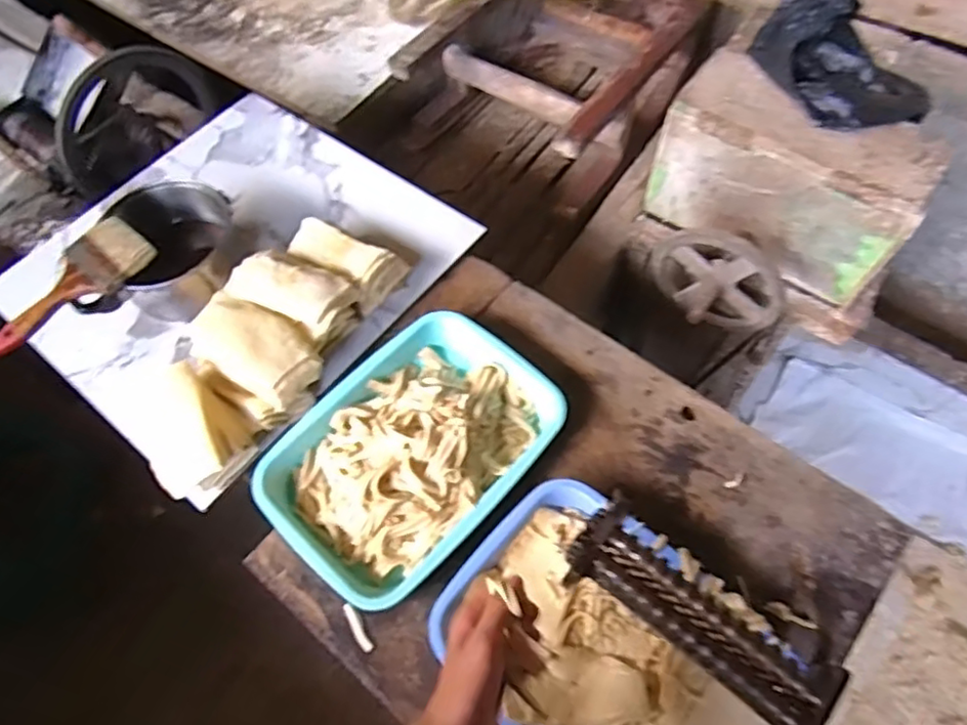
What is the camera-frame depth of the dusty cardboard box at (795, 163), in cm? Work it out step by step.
Edge pixels: (668, 110), (913, 233)
Actual size across the view ≈ 40.8 cm
Apparent size = √((913 − 668)² + (233 − 110)²) = 274 px
Focal length ≈ 650 px
Depth = focal length × actual size / apparent size = 650 × 40.8 / 274 = 96.8 cm
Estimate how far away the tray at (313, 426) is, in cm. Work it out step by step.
Edge pixels: (512, 348), (302, 560)
Actual size across the view ≈ 32.8 cm
Apparent size = √((512 − 302)² + (560 − 348)²) = 298 px
Depth = focal length × actual size / apparent size = 650 × 32.8 / 298 = 71.5 cm
